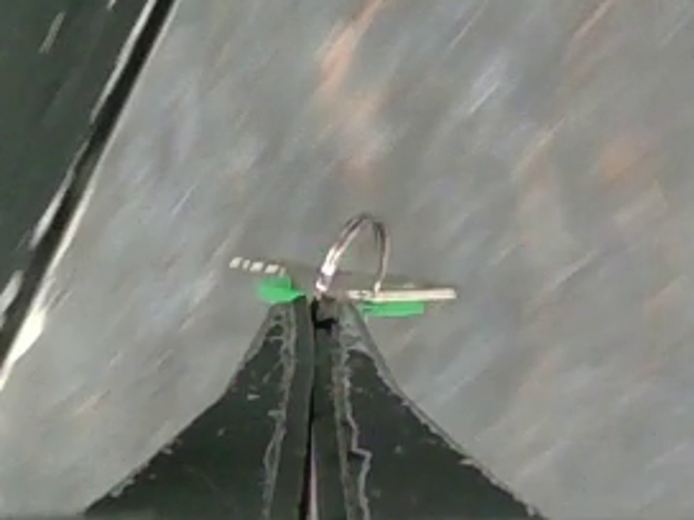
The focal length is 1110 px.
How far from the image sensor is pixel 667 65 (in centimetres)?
33.3

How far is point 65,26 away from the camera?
272 millimetres

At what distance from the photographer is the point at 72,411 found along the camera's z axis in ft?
0.921

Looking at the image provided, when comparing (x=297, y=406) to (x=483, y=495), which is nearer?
(x=483, y=495)

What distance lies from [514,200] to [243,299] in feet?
0.276

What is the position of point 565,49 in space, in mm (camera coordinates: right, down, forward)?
(64, -62, 321)

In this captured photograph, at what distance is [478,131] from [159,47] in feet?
0.305

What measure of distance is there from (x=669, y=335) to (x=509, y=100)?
89mm

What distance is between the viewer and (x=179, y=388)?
0.949ft

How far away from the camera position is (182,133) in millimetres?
285

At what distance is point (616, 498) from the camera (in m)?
0.337

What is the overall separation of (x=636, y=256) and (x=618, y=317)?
0.019 m

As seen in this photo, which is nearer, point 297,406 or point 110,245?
point 297,406

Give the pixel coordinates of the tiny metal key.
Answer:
(391,304)

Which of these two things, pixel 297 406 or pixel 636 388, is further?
pixel 636 388

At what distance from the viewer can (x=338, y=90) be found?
298 mm

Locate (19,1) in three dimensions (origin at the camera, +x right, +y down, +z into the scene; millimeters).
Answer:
(-81, -64, 268)

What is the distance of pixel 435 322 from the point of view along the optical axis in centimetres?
31.3
